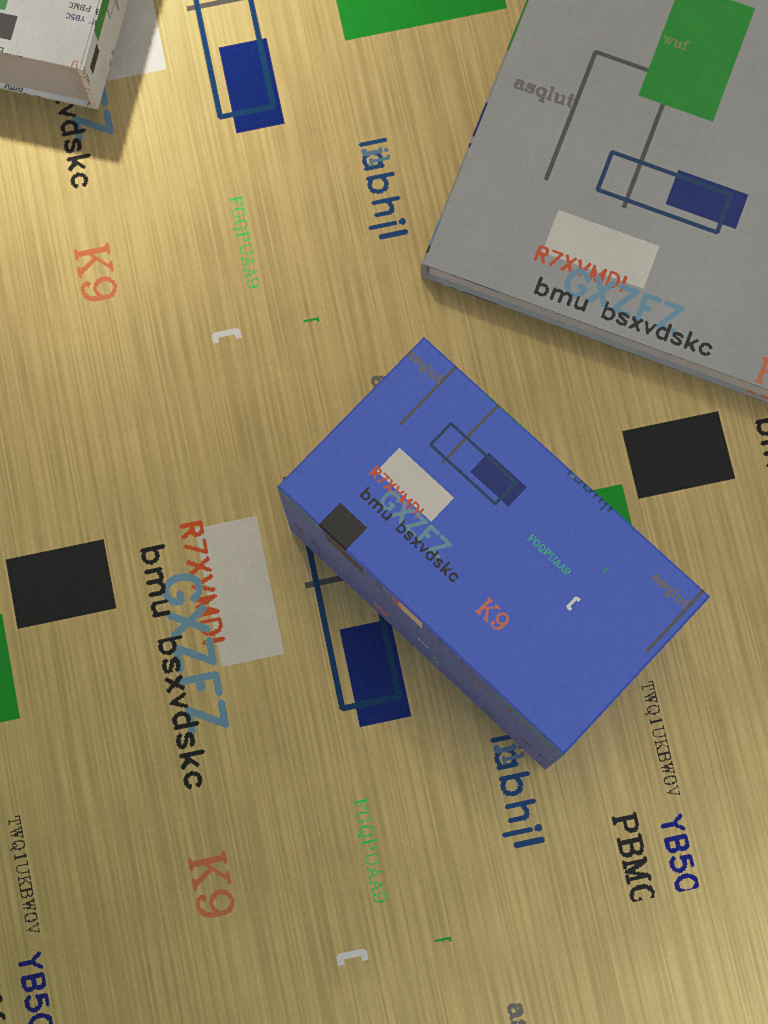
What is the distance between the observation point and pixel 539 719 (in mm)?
582

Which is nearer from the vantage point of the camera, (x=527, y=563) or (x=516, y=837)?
(x=527, y=563)

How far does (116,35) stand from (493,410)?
227mm

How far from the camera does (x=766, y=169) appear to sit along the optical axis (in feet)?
2.235

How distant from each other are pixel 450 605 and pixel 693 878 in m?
0.142

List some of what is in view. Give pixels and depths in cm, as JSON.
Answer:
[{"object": "box", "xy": [487, 553], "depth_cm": 59.2}]

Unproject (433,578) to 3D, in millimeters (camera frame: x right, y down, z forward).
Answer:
(16, 21, 591)

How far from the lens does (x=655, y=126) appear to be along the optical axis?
26.96 inches

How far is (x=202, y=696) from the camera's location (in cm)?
66.1

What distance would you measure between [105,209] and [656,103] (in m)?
0.207

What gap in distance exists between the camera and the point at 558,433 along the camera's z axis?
679 mm

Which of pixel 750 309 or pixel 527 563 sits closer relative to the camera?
pixel 527 563

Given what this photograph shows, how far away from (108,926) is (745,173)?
351 millimetres

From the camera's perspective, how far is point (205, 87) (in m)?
0.706

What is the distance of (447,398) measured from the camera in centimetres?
60.2

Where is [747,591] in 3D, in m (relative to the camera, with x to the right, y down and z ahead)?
(0.129, 0.028, 0.667)

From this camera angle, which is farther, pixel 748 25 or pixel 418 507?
pixel 748 25

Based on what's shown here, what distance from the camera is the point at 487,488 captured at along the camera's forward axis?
1.956ft
